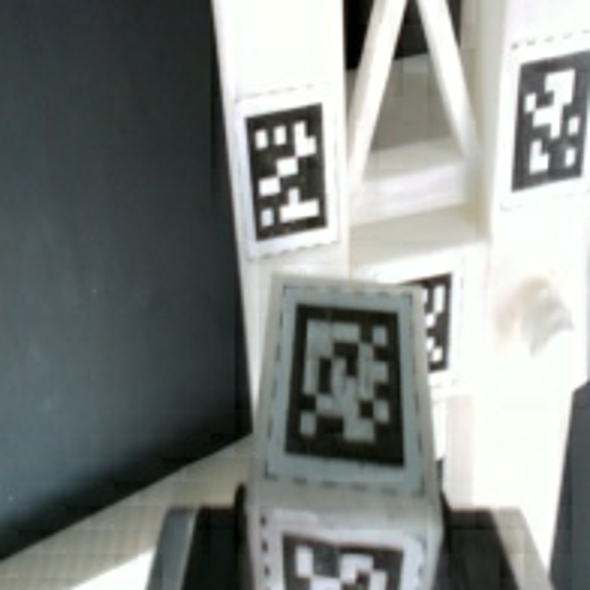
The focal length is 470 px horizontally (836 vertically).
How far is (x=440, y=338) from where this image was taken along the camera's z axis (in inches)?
5.78

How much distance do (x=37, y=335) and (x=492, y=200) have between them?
0.756ft

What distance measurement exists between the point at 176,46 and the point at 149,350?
97 mm

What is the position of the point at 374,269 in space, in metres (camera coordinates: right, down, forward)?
(0.024, -0.004, 0.139)

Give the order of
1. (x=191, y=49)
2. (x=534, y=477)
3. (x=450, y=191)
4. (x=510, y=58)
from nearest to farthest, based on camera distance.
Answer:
1. (x=510, y=58)
2. (x=450, y=191)
3. (x=534, y=477)
4. (x=191, y=49)

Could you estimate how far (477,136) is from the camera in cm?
13.6

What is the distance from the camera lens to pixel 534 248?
136 mm

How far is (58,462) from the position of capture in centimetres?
28.4

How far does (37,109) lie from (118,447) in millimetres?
115

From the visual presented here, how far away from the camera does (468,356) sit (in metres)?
0.15

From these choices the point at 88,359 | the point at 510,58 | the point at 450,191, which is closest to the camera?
the point at 510,58

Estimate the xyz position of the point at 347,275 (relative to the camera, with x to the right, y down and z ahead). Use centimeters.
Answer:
(1.6, -0.3, 14.0)

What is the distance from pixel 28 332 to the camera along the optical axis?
0.26 metres

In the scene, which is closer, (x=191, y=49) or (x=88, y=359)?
(x=191, y=49)

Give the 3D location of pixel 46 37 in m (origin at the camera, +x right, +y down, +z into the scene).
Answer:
(-0.109, -0.063, 0.212)

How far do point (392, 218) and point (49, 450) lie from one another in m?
0.23

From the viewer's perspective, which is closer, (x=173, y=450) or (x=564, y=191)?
(x=564, y=191)

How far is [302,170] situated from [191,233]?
0.412 feet

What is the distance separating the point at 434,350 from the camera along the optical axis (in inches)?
5.85

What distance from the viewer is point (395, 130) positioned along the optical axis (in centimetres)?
15.5

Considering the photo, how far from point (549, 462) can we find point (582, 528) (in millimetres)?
196

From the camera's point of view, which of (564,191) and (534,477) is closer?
(564,191)

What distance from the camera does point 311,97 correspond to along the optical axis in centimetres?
12.4
